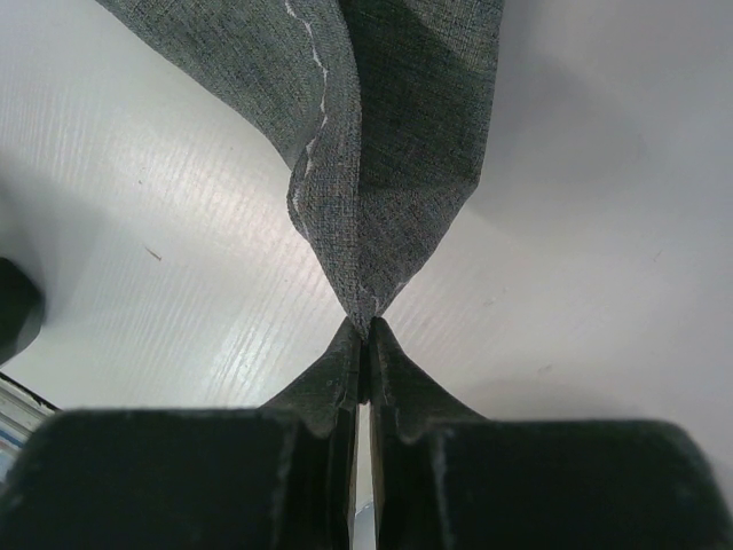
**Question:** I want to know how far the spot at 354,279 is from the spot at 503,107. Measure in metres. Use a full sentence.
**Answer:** A straight line from the spot at 354,279 to the spot at 503,107 would be 0.098 meters long.

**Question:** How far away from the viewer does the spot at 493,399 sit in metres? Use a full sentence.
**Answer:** Looking through the camera, the spot at 493,399 is about 0.240 meters away.

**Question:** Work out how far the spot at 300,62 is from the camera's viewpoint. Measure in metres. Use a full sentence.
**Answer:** Seen from the camera, the spot at 300,62 lies at a depth of 0.182 meters.

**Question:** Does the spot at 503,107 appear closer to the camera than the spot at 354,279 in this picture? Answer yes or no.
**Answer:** No

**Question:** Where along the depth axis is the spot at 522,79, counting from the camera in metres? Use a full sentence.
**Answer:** The camera depth at the spot at 522,79 is 0.175 meters.

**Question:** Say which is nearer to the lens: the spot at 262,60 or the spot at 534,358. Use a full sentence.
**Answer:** Of the spot at 262,60 and the spot at 534,358, the shallower in depth is the spot at 262,60.

